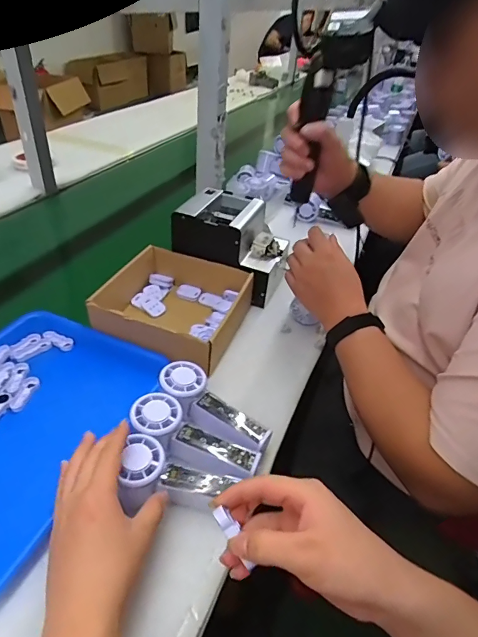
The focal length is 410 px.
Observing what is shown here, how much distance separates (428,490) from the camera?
0.423m

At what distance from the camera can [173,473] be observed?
42.1cm

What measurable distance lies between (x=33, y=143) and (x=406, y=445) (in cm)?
98.1

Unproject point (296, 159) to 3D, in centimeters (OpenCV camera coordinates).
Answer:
(8.6, -23.9, 61.4)

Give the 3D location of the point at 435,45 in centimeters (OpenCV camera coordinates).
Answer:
(19.1, -26.6, 39.7)

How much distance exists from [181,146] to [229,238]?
2.464ft

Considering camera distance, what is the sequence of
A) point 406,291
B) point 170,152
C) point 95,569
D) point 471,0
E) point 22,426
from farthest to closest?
1. point 170,152
2. point 406,291
3. point 22,426
4. point 471,0
5. point 95,569

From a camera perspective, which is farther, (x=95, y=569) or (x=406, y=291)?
(x=406, y=291)

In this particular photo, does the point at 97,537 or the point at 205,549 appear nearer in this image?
the point at 97,537

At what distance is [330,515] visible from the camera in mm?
314

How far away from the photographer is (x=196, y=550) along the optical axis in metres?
0.402

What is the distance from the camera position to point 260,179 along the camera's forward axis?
1084 millimetres

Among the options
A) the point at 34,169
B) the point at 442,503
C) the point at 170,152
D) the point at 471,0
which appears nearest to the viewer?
the point at 471,0

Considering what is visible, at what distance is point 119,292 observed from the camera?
66.5 cm

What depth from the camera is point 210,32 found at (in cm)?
67.2

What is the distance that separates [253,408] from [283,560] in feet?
0.954

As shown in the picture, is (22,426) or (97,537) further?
(22,426)

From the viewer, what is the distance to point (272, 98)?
2104mm

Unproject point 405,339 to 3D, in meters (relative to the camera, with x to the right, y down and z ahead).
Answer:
(0.230, 0.029, 0.561)

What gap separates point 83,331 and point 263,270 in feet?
1.005

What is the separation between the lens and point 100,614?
0.288m

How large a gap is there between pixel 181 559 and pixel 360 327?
33.4cm

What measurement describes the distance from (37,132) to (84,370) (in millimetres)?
659
